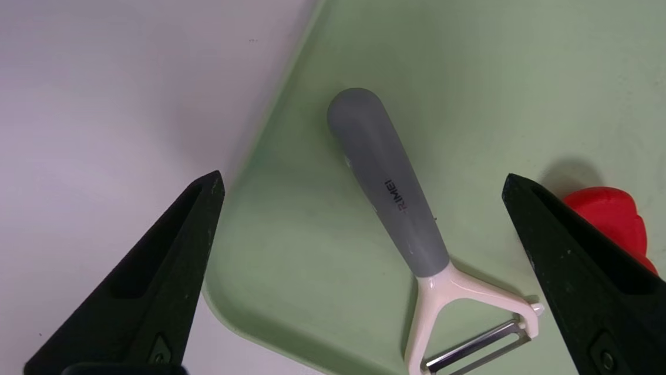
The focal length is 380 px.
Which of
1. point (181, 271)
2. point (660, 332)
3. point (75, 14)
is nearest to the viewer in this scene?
point (660, 332)

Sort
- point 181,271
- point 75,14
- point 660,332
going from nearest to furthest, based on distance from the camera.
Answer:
point 660,332 → point 181,271 → point 75,14

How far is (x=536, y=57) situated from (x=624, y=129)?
52 mm

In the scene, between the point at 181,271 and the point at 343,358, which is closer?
the point at 181,271

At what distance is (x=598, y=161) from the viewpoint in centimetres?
17.0

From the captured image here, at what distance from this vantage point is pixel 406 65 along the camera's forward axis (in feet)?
0.532

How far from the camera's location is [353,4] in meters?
0.158

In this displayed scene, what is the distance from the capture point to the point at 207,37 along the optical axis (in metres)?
0.161

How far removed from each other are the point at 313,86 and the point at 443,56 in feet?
0.186

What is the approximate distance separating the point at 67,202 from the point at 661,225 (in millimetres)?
276

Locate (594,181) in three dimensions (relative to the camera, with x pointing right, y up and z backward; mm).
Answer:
(119, 2, -172)

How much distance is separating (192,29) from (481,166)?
5.47 inches

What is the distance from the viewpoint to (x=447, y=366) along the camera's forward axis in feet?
0.608

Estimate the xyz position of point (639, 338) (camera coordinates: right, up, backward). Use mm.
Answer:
(56, -27, -68)

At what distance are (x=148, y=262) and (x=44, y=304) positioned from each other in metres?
0.145

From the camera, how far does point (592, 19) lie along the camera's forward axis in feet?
0.526

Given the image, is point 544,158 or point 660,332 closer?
point 660,332

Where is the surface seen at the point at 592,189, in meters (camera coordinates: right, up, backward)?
(0.108, -0.001, -0.156)

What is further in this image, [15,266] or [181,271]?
[15,266]

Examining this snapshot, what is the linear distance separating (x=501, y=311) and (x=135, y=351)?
0.546ft

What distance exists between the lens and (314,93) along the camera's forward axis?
0.163 m

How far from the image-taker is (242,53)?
0.163 metres

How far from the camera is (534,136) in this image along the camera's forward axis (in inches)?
6.61
